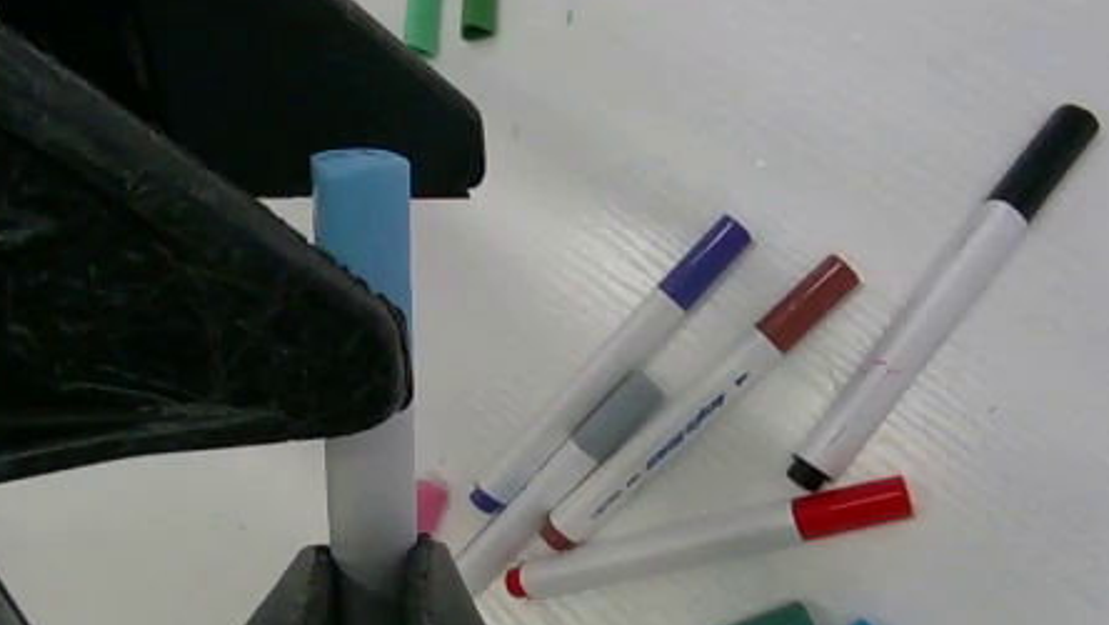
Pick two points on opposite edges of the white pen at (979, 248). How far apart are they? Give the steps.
Actual size ≈ 12.1 cm
Endpoints: (800, 483), (1085, 110)
Apparent size = √((1085 − 800)² + (483 − 110)²) = 469 px
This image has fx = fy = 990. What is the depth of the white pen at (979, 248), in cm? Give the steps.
Distance = focal length × actual size / apparent size = 990 × 12.1 / 469 = 25.5 cm
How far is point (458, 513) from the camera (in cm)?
33.9
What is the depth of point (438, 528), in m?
0.34
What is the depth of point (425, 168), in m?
0.15
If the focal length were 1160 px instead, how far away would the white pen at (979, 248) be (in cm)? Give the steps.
Distance = focal length × actual size / apparent size = 1160 × 12.1 / 469 = 29.9 cm
